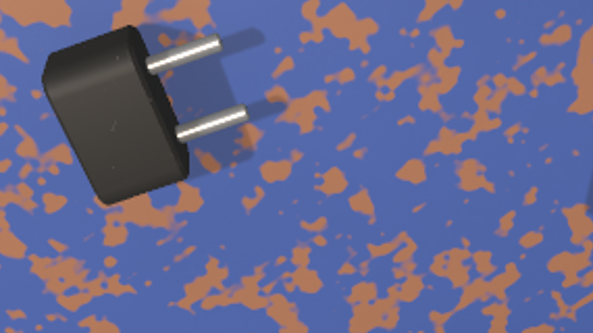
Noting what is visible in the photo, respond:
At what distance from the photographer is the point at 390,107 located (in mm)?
238

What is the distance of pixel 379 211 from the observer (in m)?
0.253

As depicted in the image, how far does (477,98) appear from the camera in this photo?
24.0cm

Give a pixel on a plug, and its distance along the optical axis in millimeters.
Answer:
(127, 111), 207 millimeters

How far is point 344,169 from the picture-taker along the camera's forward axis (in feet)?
0.806

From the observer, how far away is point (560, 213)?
10.26 inches

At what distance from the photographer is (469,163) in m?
0.249
